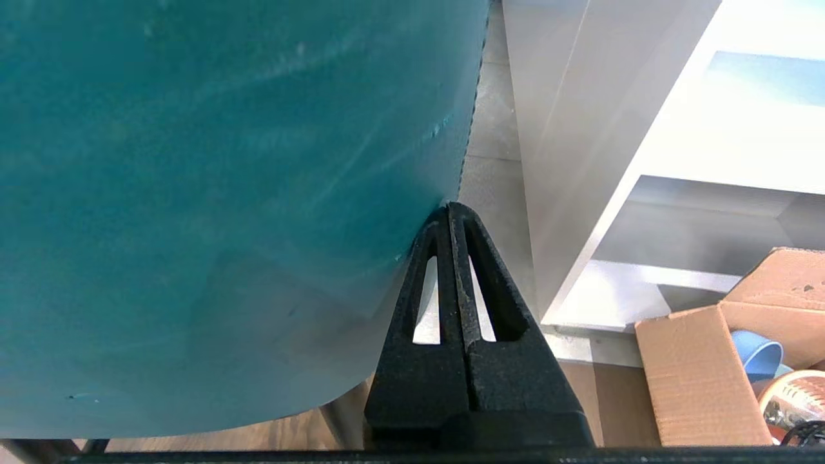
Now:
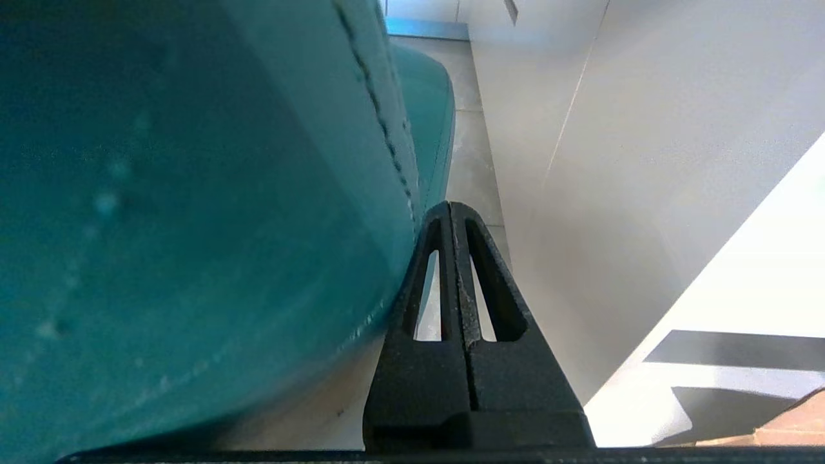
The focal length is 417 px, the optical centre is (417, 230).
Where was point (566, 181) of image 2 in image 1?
[575, 98]
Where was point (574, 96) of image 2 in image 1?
[587, 22]
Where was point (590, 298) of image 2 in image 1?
[586, 184]
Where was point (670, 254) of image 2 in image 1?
[645, 118]
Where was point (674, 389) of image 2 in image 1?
[660, 287]
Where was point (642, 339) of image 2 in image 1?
[620, 193]
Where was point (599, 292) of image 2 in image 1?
[593, 176]
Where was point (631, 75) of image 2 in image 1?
out of view
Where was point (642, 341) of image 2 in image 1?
[620, 195]
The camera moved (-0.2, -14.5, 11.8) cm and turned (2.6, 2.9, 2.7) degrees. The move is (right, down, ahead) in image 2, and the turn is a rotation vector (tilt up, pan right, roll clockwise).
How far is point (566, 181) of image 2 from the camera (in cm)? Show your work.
Match in image 1: (575, 98)
Lens distortion: small
Without the rotation = (575, 98) rotated by (-2.6, -2.9, -2.7) degrees = (544, 114)
Parallax in y = 114 - 181 = -67 px
Pixels from centre = 114 - 230 = -116 px
Depth = (focal length * move down - pixels from centre * move ahead) / parallax = (417 * (-14.5) - (-116) * 11.8) / (-67) = (-6046.5 - (-1368.8)) / (-67) = -4677.7 / (-67) = 69.8 cm
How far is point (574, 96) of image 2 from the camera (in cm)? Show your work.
Match in image 1: (587, 22)
Lens distortion: small
Without the rotation = (587, 22) rotated by (-2.6, -2.9, -2.7) degrees = (550, 42)
Parallax in y = 42 - 96 = -54 px
Pixels from centre = 42 - 230 = -188 px
Depth = (focal length * move down - pixels from centre * move ahead) / parallax = (417 * (-14.5) - (-188) * 11.8) / (-54) = (-6046.5 - (-2218.4)) / (-54) = -3828.1 / (-54) = 70.9 cm
